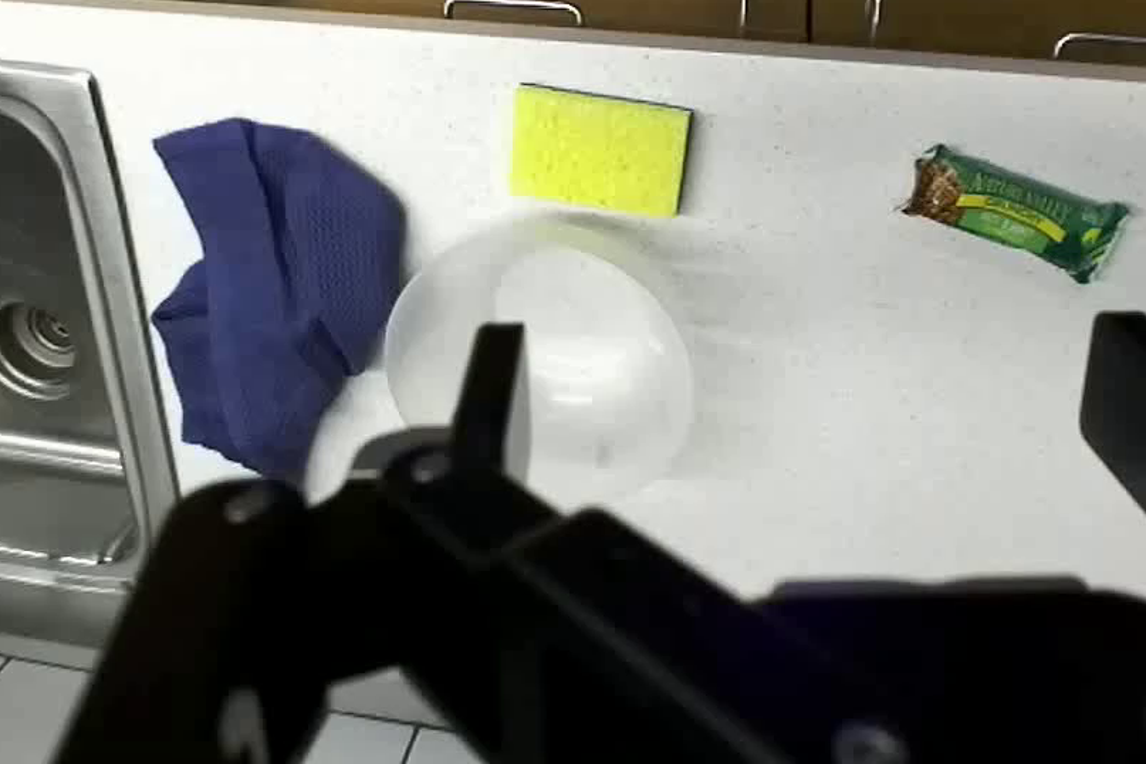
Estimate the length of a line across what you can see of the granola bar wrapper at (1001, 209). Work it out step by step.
Real size ≈ 12.9 cm
Edge pixels: (914, 180), (1112, 246)
Apparent size = √((1112 − 914)² + (246 − 180)²) = 209 px
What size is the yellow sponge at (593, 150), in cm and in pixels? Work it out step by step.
Real size ≈ 11.0 cm
Edge pixels: (513, 139), (683, 164)
Apparent size = √((683 − 513)² + (164 − 139)²) = 172 px
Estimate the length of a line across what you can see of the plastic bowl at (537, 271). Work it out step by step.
Real size ≈ 21.0 cm
Edge pixels: (415, 278), (689, 427)
Apparent size = √((689 − 415)² + (427 − 278)²) = 312 px
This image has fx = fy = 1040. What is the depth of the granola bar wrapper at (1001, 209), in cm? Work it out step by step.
Depth = focal length × real size / apparent size = 1040 × 12.9 / 209 = 64.2 cm
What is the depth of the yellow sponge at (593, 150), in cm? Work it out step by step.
Depth = focal length × real size / apparent size = 1040 × 11.0 / 172 = 66.5 cm
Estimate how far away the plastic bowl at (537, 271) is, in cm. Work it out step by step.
Depth = focal length × real size / apparent size = 1040 × 21.0 / 312 = 70.0 cm
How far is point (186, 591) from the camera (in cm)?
9.6
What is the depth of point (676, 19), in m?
0.81
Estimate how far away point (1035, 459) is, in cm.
71.3
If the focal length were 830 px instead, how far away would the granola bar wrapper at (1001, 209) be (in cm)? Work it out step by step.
Depth = focal length × real size / apparent size = 830 × 12.9 / 209 = 51.2 cm
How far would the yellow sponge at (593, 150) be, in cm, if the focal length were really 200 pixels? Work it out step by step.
Depth = focal length × real size / apparent size = 200 × 11.0 / 172 = 12.8 cm
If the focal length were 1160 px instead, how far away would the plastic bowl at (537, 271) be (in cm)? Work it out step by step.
Depth = focal length × real size / apparent size = 1160 × 21.0 / 312 = 78.1 cm
